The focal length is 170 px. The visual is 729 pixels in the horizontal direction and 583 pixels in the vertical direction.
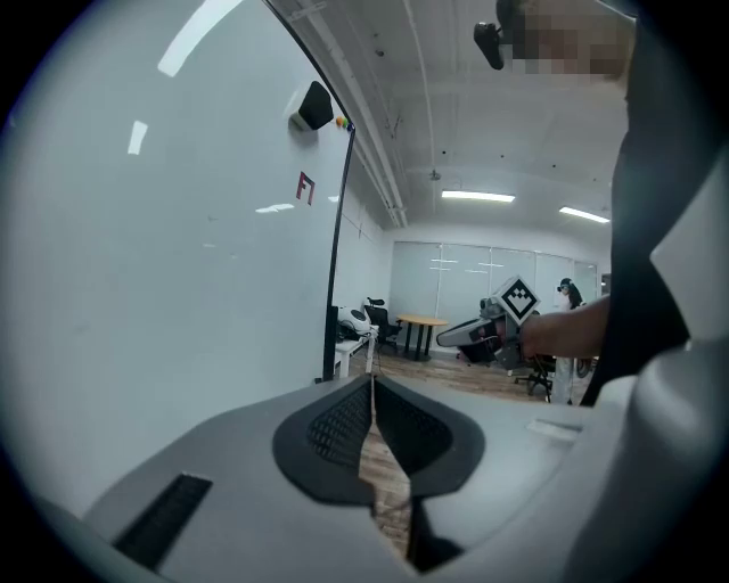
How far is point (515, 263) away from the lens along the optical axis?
293.1cm

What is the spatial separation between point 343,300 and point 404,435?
2.417 m

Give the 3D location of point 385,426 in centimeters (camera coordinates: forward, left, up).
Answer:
(8.8, -1.2, -8.3)

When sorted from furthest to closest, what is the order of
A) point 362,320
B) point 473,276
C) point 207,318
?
point 473,276
point 362,320
point 207,318

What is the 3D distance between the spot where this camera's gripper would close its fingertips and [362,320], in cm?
161.1

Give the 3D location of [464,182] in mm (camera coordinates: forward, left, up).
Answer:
(2717, -1868, 2060)

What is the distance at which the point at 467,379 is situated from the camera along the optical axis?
2190mm

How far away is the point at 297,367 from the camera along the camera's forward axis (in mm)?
344

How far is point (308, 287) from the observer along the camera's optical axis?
363mm

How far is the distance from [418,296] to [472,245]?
158.2 centimetres

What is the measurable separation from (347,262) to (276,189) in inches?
88.96

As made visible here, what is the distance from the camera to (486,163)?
2.269m

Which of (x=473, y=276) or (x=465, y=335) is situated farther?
(x=473, y=276)

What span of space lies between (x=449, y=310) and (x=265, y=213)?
12.062 ft

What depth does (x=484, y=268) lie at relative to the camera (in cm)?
314.6

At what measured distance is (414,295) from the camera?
3.565 m

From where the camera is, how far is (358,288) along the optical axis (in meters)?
2.873

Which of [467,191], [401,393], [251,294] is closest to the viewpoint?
[401,393]

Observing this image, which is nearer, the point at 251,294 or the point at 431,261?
the point at 251,294

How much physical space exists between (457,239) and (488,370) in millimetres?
2624

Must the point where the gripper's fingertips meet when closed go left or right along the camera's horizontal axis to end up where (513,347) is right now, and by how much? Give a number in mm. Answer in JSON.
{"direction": "right", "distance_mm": 254}

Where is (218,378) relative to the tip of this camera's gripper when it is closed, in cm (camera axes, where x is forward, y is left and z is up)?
(6.6, 21.0, -6.8)

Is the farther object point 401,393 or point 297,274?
point 297,274

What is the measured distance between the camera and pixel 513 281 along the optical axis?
24.8 cm

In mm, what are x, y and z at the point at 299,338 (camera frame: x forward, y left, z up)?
(346, 144, -104)

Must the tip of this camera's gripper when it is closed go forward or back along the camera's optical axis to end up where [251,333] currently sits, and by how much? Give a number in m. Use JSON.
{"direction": "forward", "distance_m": 0.123}

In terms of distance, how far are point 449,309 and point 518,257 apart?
1.897 metres
